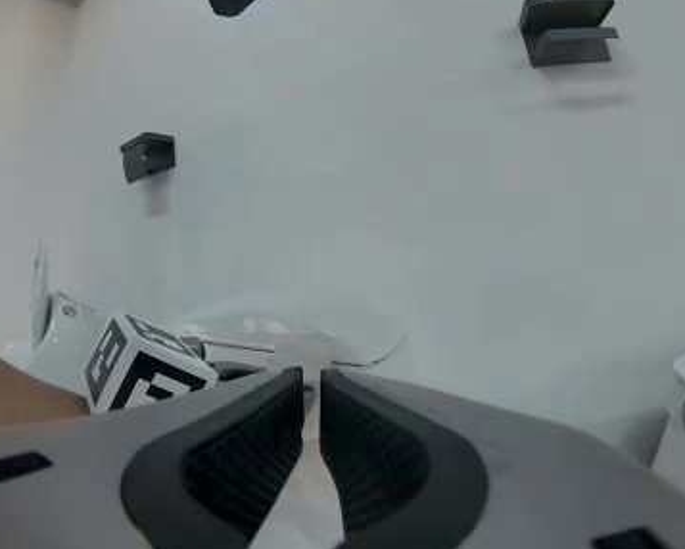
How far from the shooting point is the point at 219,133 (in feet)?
2.381

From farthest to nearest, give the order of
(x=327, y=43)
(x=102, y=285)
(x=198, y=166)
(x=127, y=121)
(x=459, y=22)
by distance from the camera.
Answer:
1. (x=102, y=285)
2. (x=127, y=121)
3. (x=198, y=166)
4. (x=327, y=43)
5. (x=459, y=22)

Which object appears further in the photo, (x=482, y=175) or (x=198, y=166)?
(x=198, y=166)

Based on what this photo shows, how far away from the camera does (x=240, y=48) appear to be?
648 millimetres

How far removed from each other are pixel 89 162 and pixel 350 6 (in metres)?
1.417

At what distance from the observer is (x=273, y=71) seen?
62.9 centimetres

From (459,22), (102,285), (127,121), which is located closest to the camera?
(459,22)

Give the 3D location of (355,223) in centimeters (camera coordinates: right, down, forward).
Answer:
(3.1, -11.2, 63.1)

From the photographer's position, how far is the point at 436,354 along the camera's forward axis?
61.9 centimetres

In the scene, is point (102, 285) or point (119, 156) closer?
point (119, 156)

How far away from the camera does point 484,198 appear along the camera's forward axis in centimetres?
52.7

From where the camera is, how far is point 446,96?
509 mm

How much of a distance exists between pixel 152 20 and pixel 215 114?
0.699 metres

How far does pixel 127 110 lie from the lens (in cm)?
88.2

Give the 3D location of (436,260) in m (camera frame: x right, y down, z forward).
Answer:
(0.192, -0.026, 0.583)

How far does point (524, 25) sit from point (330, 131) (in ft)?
1.561

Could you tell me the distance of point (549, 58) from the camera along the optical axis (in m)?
0.410

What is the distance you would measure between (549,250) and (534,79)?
1.099 feet

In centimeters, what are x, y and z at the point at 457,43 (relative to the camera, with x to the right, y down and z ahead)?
(25.7, -47.0, 47.1)

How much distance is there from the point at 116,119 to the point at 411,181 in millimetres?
1281

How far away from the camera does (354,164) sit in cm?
60.6

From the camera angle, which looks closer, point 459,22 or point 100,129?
point 459,22

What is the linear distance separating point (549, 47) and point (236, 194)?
816mm
